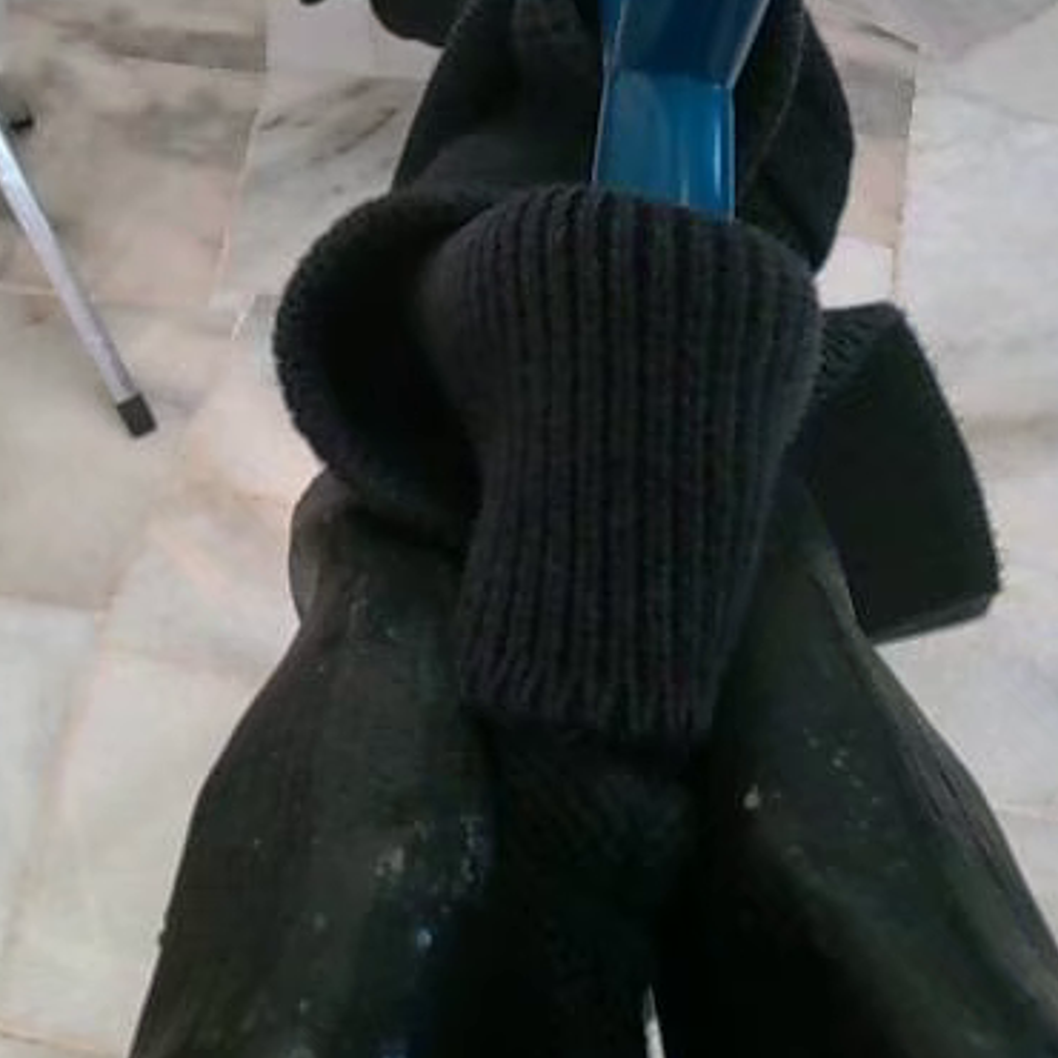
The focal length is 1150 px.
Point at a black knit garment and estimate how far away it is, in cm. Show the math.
Pixel: (621, 341)
Edges: (545, 726), (641, 200)
Size in pixels = √((641 − 545)² + (726 − 200)²) = 535 px
Real size ≈ 2.8 cm
Depth = focal length × real size / size in pixels = 1150 × 2.8 / 535 = 6.0 cm
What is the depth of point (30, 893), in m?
0.741
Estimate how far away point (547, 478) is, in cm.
6.1
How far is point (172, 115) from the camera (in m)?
1.143
